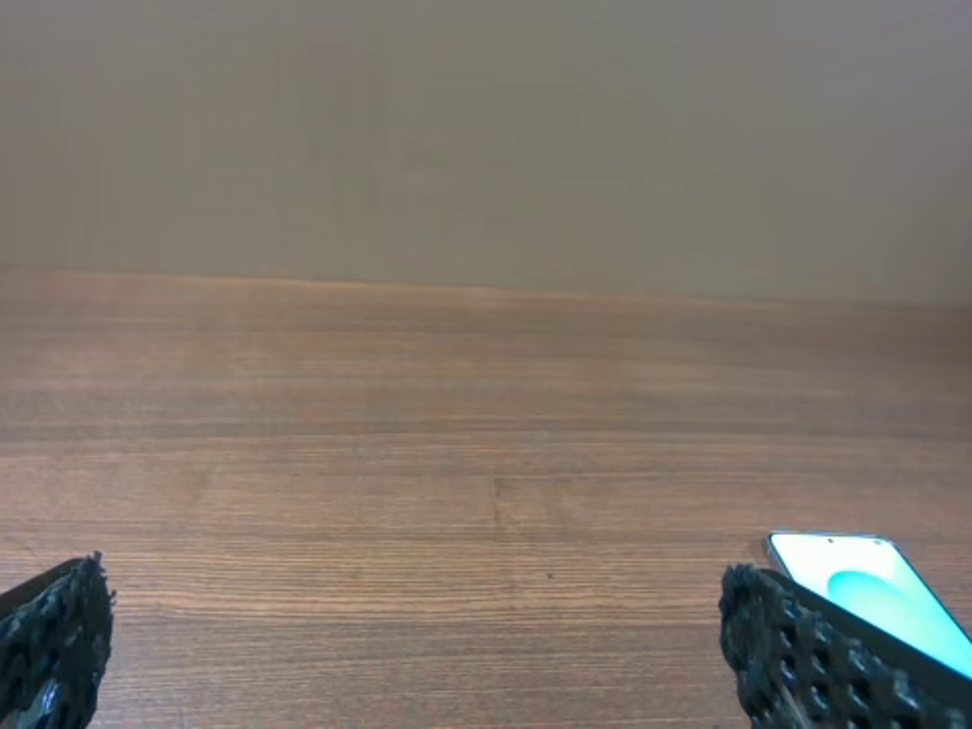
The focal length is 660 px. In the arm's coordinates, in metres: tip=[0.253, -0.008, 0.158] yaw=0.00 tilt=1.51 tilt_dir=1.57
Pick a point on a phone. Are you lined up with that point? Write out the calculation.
Phone: pixel (855, 568)
Going straight down, the gripper lands: below the picture
Offset right in the picture ≈ 0.231 m
Offset up in the picture ≈ 0.175 m
Picture right, in the arm's axes = (cos(yaw), sin(yaw)) = (cos(0.00), sin(0.00)) = (1.000, 0.000)
Picture up, in the arm's axes = (-sin(yaw), cos(yaw)) = (0.000, 1.000)
Move = offset right · picture right + offset up · picture up = 0.231 · (1.000, 0.000) + 0.175 · (0.000, 1.000) = (0.231, 0.175) m
Goal = tip + move = (0.253, -0.008) + (0.231, 0.175) = (0.484, 0.167) m
Distance to move = √(0.231² + 0.175²) = 0.290 m
Lined up (within 0.02 m)? 0.290 ≥ 0.02, so no
